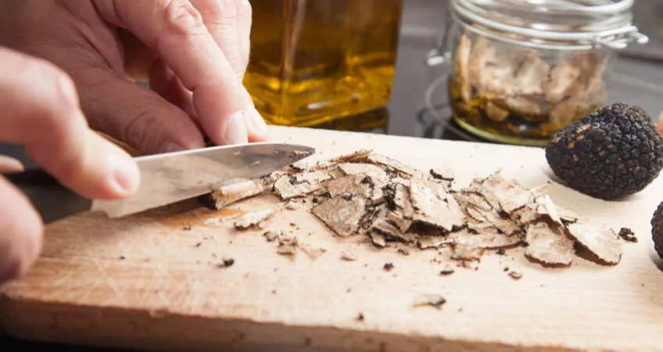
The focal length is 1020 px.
**Question:** Test: the metal knife blade located at (198, 174) width greater than 3 cm?
**Answer:** No.

**Question:** Report the longest visible dimension of the pile of truffle shavings located at (427, 210). Measure in centimeters.
**Answer:** 15.8 cm.

**Question:** How far is the metal knife blade located at (198, 174) from where the picture was taken? Measure in centimeters.
**Answer:** 37.6 cm.

**Question:** Report the point-to-point distance between the metal knife blade located at (198, 174) and the pile of truffle shavings located at (427, 210). Measure in centimeters.
**Answer:** 8.6 cm.

